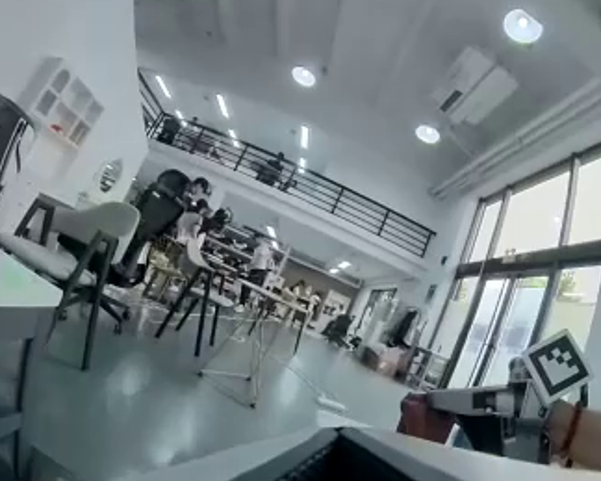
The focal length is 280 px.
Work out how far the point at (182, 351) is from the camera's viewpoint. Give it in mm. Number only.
1898
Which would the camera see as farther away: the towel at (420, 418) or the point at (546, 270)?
point at (546, 270)
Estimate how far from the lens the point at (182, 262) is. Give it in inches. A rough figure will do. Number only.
84
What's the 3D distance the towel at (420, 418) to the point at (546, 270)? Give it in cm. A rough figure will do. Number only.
425
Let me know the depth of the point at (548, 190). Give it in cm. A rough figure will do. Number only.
366
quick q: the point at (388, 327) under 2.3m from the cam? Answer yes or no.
no
